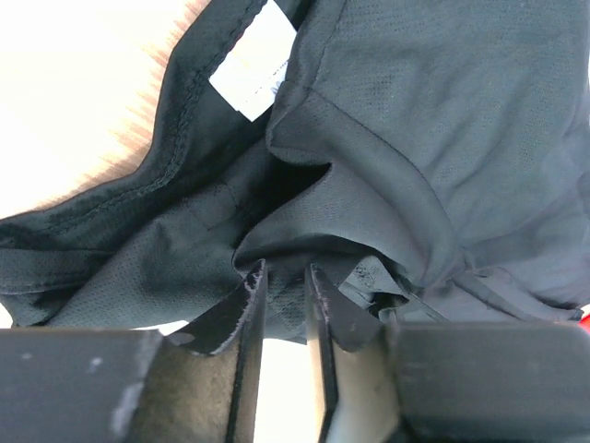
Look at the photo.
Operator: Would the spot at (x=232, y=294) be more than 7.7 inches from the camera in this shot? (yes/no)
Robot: No
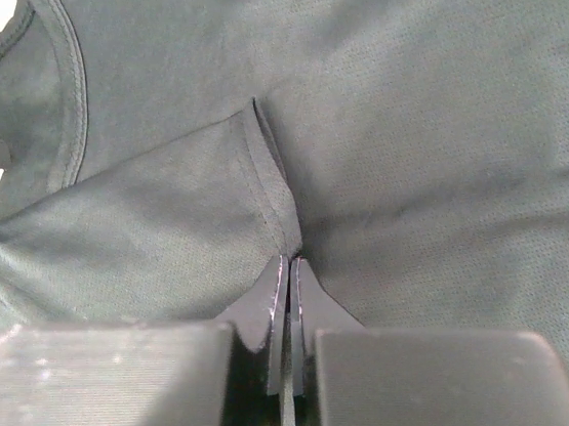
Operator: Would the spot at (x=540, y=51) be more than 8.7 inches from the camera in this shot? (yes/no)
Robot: No
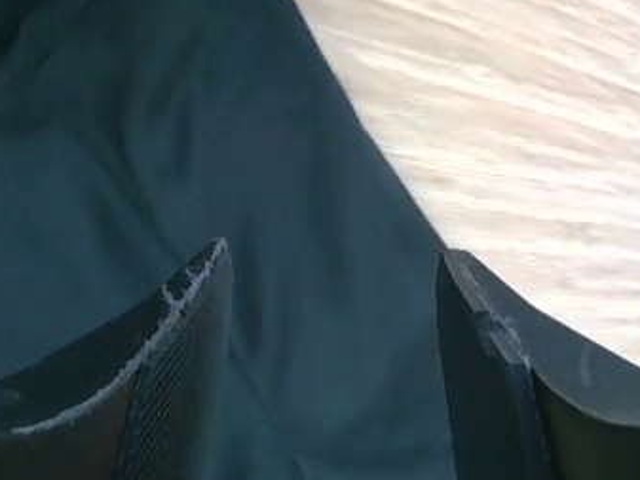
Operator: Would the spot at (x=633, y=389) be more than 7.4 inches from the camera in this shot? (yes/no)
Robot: No
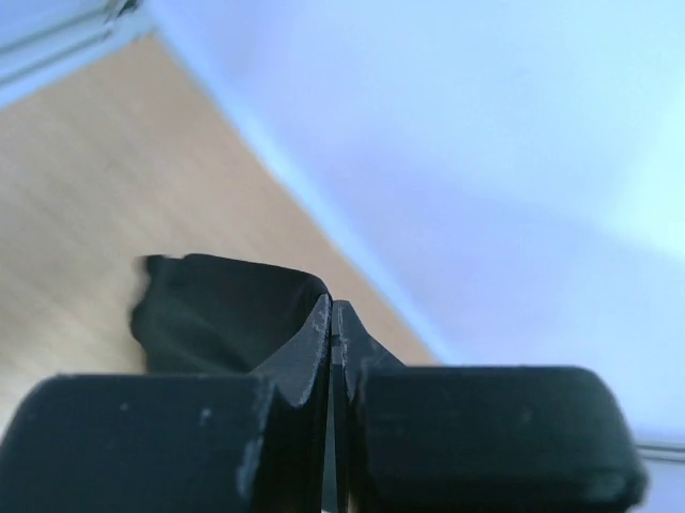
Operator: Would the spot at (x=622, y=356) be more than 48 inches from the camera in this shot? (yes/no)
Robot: No
